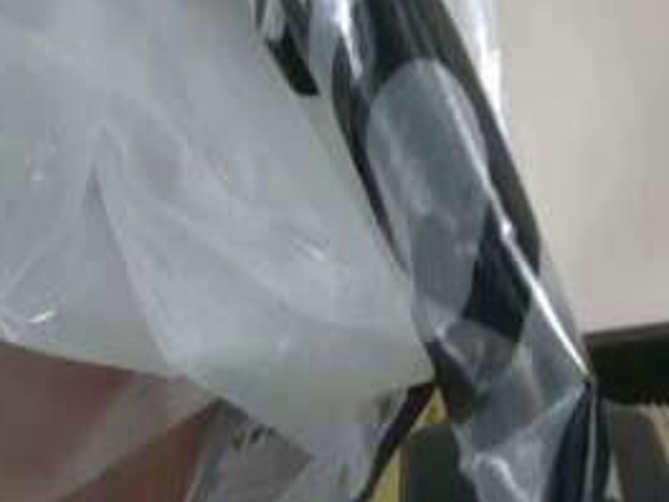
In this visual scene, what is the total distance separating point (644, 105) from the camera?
0.462 m

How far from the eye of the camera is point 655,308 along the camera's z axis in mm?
518

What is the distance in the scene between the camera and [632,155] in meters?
0.480

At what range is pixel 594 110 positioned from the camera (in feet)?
1.586

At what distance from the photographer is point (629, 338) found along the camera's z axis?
1.759 feet

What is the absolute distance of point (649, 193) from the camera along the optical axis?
484mm
